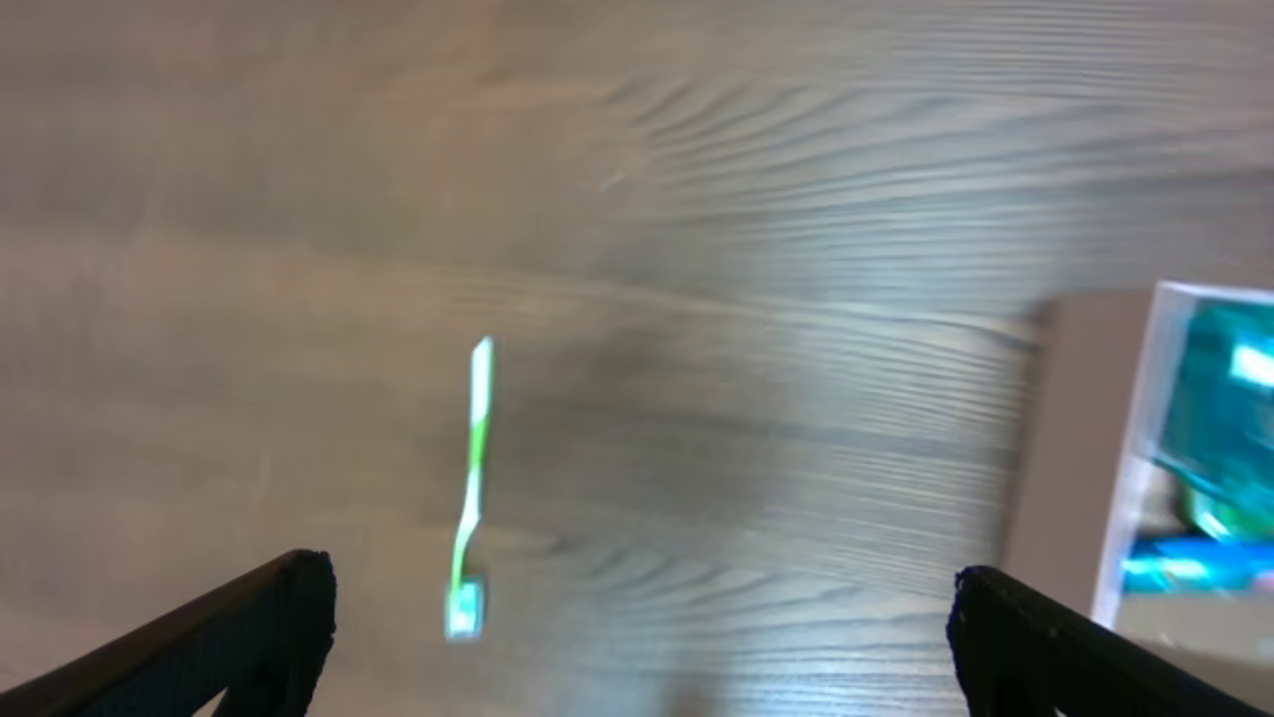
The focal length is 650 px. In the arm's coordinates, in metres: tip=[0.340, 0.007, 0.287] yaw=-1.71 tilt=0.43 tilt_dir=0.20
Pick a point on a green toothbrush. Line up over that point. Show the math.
Green toothbrush: pixel (466, 594)
Spot straight below the gripper: (713, 394)
Gap right in the picture ~ -0.158 m
Gap up in the picture ~ -0.135 m
Picture right, in the arm's axes = (cos(yaw), sin(yaw)) = (cos(-1.71), sin(-1.71)) = (-0.139, -0.990)
Picture up, in the arm's axes = (-sin(yaw), cos(yaw)) = (0.990, -0.139)
Move = gap right * picture right + gap up * picture up = -0.158 * (-0.139, -0.990) + (-0.135) * (0.990, -0.139) = (-0.112, 0.175) m
Goal = tip + move = (0.340, 0.007) + (-0.112, 0.175) = (0.228, 0.182) m
Length of the move = sqrt((-0.112)**2 + 0.175**2) = 0.208 m
Lined up to begin with (within 0.02 m)? 0.208 >= 0.02, so no
